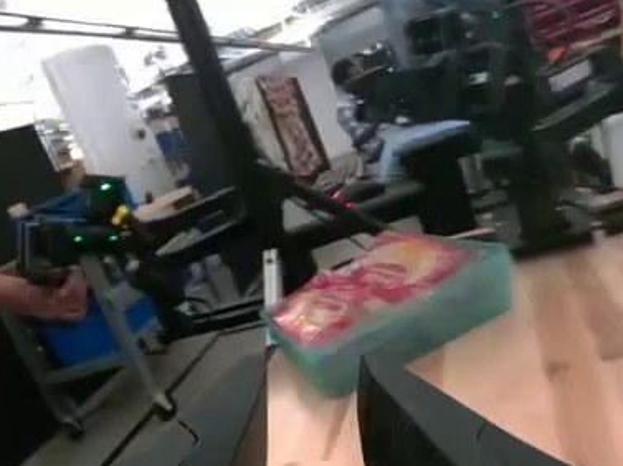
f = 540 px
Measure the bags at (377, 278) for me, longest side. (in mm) 257 mm.
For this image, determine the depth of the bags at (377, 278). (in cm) 62 cm.
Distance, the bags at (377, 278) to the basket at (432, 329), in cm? 9 cm.
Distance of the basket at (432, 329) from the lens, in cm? 56 cm.
